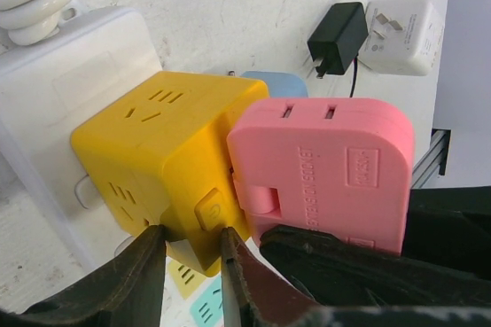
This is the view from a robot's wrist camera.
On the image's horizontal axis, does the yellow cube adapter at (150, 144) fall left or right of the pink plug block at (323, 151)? Left.
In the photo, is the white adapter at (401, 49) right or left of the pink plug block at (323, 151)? Right.
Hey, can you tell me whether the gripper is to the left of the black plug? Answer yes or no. Yes.
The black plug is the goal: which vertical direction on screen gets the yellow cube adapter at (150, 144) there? Up.
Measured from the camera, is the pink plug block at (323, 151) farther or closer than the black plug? Closer.
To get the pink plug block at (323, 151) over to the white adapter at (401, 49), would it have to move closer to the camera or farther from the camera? Farther.
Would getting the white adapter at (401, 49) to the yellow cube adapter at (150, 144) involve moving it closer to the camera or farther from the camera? Closer.
